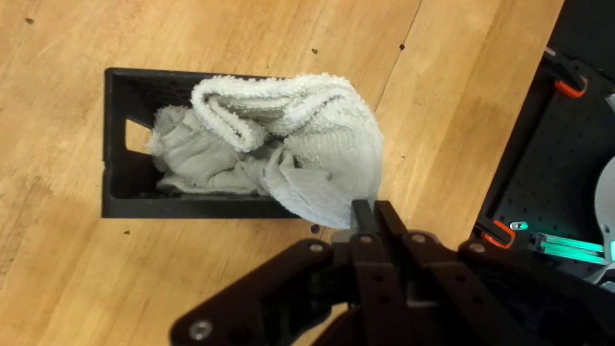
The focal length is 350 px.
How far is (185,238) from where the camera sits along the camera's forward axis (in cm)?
31.7

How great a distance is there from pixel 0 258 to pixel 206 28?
26.1 cm

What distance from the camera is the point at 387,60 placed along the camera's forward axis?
34.7cm

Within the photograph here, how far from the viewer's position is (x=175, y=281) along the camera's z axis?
0.316m

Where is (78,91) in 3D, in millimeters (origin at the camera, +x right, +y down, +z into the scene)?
(-197, -70, 304)

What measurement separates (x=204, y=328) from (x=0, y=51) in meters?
0.342

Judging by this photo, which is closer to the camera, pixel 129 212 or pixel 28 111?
pixel 129 212

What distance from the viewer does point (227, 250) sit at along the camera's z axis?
0.323m

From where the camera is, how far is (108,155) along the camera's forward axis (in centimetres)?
18.2

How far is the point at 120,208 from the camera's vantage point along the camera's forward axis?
18.1 centimetres

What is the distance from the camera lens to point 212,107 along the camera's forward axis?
7.35 inches

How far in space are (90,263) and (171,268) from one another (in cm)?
6.7

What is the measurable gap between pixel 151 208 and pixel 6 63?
23.2cm

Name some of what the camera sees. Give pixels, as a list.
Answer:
- white towel (337, 125)

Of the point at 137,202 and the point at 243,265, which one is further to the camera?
the point at 243,265

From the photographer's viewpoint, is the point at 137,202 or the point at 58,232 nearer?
the point at 137,202

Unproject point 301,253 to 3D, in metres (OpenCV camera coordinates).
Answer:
(-0.002, 0.027, 0.116)

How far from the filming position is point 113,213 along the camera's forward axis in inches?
7.12
